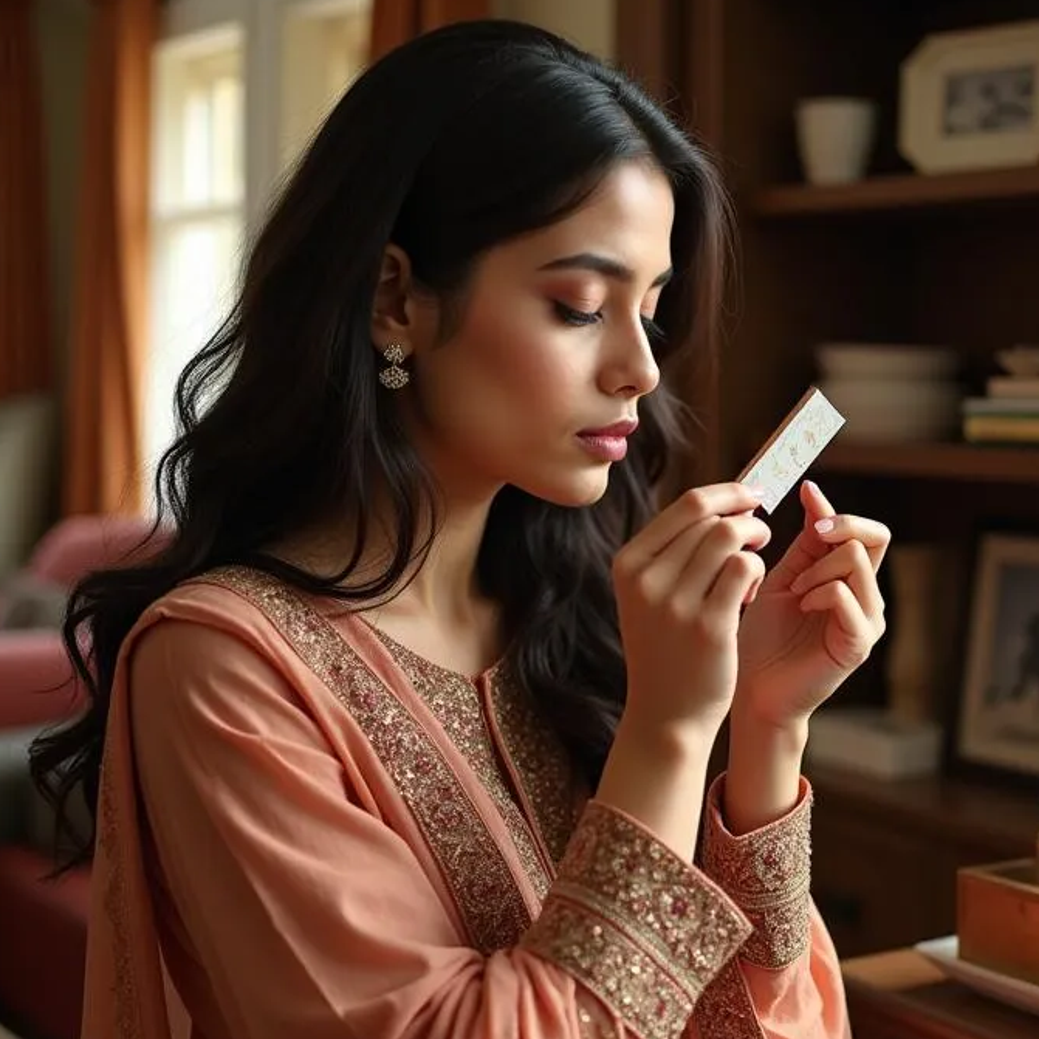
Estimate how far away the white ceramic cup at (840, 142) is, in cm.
249.2
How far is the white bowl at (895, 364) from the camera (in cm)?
251.2
